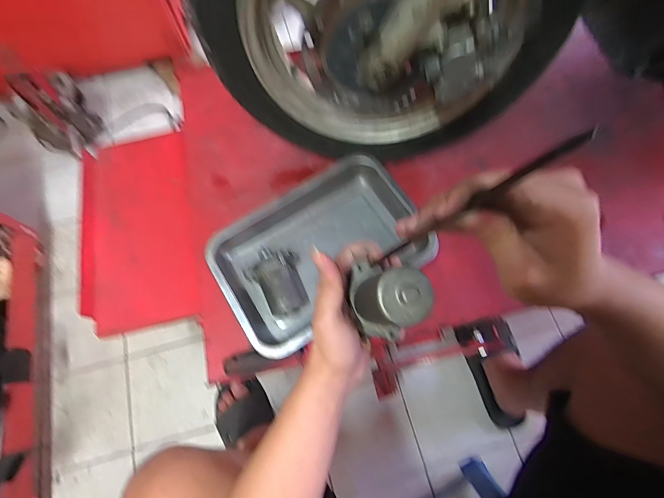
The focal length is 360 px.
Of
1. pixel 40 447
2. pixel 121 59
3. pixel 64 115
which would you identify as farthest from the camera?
pixel 121 59

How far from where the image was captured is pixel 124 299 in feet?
1.827

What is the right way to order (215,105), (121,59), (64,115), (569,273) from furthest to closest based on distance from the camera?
(121,59), (64,115), (215,105), (569,273)

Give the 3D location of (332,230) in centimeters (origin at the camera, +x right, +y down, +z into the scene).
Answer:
(0.0, -3.1, 60.5)

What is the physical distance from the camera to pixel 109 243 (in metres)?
0.580

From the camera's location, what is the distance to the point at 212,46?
0.443 m

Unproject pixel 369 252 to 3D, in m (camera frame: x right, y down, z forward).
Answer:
(0.036, 0.003, 0.350)

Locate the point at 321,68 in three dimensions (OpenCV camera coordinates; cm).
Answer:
(-1.2, -22.0, 44.3)

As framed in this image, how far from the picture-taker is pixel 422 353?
2.660ft

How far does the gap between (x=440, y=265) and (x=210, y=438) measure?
62.3 centimetres

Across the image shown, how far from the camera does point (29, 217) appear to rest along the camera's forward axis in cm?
98.9

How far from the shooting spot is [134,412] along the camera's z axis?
2.665 ft

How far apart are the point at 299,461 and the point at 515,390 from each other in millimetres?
587

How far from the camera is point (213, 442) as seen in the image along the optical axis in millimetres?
779

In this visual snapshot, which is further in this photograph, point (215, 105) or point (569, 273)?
point (215, 105)

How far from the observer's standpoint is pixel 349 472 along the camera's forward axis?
2.450 ft

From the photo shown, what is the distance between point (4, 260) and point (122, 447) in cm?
48.6

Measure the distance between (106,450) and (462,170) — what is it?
0.922 meters

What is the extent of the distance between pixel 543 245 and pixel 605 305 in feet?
0.250

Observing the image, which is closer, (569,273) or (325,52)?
(569,273)

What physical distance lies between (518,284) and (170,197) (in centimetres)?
56.6

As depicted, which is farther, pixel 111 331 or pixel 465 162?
pixel 465 162

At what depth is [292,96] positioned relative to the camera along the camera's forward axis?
52.2 cm
